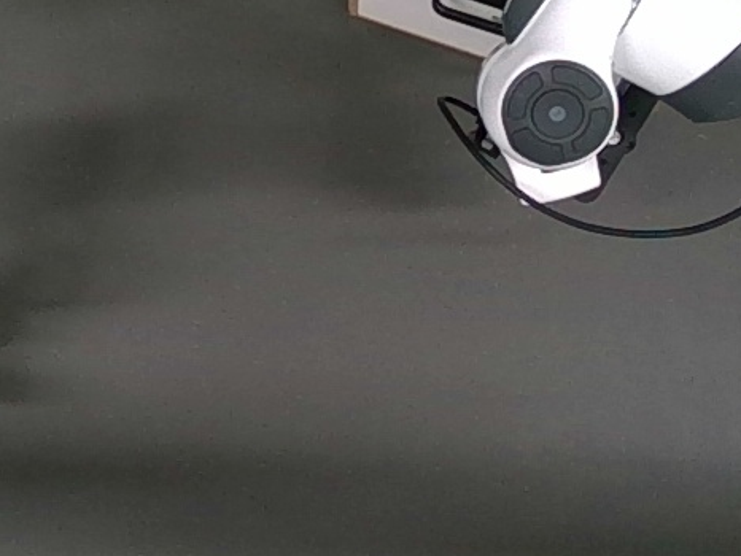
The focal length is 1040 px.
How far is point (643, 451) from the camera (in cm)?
98.3
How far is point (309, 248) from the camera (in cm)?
106.9
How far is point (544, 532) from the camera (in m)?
0.96
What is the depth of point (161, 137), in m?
1.12
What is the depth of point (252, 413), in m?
1.01
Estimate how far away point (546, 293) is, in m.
1.04
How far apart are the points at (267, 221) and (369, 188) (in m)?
0.11
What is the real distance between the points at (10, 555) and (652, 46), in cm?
74.0
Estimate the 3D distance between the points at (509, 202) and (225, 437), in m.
0.37
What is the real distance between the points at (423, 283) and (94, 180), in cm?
36.2
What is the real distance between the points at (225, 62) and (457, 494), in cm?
50.6
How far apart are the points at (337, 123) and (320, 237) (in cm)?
12.7
